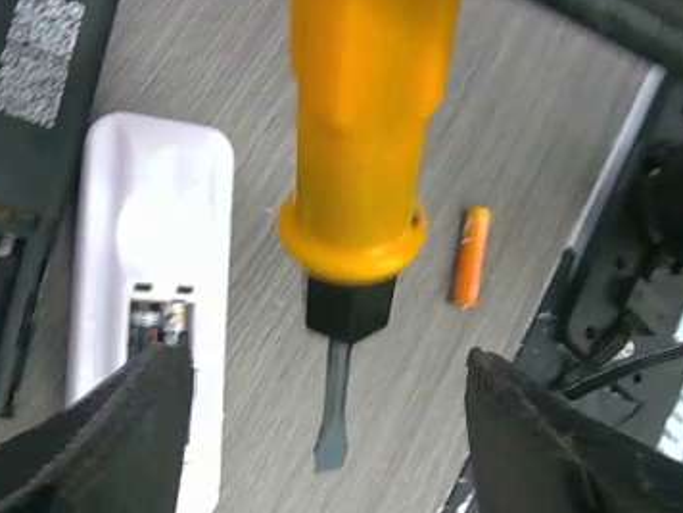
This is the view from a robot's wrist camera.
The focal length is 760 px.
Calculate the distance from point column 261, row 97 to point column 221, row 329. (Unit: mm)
Around 90mm.
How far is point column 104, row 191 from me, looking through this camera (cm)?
The camera is 23.5cm from point column 104, row 191.
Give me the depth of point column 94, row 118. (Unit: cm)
About 24.9cm.
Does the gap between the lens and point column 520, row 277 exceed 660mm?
no
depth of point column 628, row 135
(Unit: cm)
38.7cm, roughly.
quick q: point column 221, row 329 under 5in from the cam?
no
